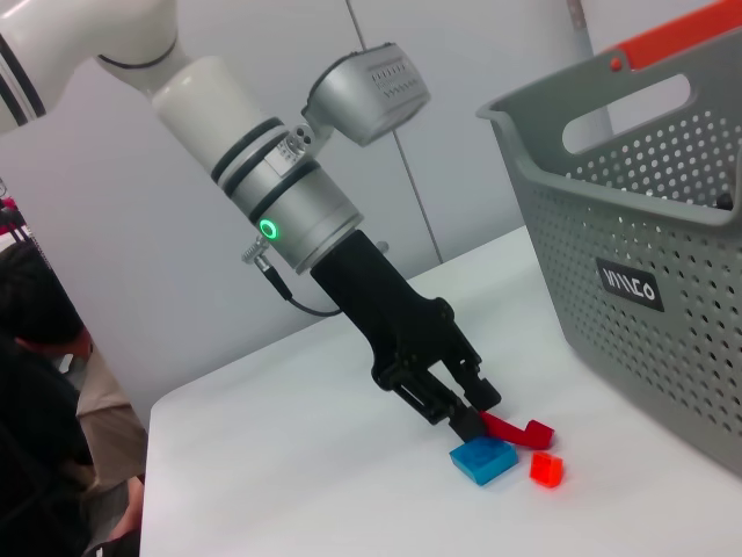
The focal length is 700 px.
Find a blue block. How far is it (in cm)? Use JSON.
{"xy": [482, 458], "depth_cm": 45.0}
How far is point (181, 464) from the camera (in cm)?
61.4
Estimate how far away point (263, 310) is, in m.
0.812
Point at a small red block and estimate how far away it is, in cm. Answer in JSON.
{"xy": [547, 469], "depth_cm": 41.8}
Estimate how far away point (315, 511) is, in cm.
48.5
